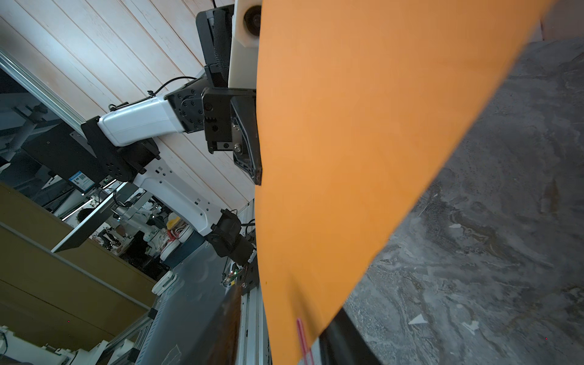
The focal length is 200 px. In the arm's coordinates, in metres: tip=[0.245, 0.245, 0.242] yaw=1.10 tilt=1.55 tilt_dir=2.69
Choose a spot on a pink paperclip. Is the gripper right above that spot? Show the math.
Pink paperclip: at (302, 334)
Where the gripper would land: (296, 309)
Error right in the image ≈ 0.000 m
Error up in the image ≈ -0.008 m
Image right, in the arm's axes = (cos(yaw), sin(yaw)) = (cos(1.10), sin(1.10)) = (0.454, 0.891)
Image up, in the arm's axes = (-sin(yaw), cos(yaw)) = (-0.891, 0.454)
Move = error right × image right + error up × image up = 0.000 × (0.454, 0.891) + (-0.008) × (-0.891, 0.454) = (0.007, -0.004) m
Target = tip + move = (0.245, 0.245) + (0.007, -0.004) = (0.252, 0.241) m
Length of the move = √(0.007² + (-0.004)²) = 0.008 m
Lined up (within 0.02 m)? 0.008 < 0.02, so yes
